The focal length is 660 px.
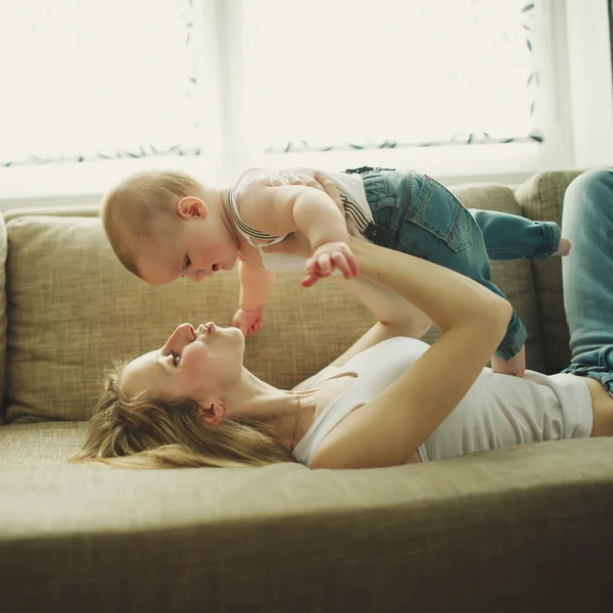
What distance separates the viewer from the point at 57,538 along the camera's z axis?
701mm

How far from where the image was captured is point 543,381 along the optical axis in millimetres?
1288

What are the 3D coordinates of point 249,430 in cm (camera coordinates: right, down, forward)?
(-11, 23, 122)

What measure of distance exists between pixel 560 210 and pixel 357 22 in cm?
111

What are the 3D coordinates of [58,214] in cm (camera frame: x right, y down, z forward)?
(-70, -26, 186)

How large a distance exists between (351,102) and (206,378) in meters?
1.51

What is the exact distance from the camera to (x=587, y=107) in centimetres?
244

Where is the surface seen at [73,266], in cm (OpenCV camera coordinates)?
(-60, -10, 170)

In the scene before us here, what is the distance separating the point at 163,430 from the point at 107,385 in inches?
6.9

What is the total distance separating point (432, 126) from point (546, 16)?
0.62 meters

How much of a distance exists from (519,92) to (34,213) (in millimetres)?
1770

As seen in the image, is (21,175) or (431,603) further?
(21,175)

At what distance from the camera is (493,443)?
3.84 feet

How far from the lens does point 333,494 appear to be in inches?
30.9

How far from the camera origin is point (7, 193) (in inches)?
91.8

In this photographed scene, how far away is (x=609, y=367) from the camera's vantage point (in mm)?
1381

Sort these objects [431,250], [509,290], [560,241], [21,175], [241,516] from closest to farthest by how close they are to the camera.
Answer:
[241,516] → [431,250] → [560,241] → [509,290] → [21,175]

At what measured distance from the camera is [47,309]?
5.52 ft

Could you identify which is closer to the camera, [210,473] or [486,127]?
[210,473]

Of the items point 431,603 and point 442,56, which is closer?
point 431,603

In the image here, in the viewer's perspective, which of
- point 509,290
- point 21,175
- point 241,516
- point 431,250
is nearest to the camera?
point 241,516

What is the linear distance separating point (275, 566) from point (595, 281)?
3.58 ft

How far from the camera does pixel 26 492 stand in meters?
0.84
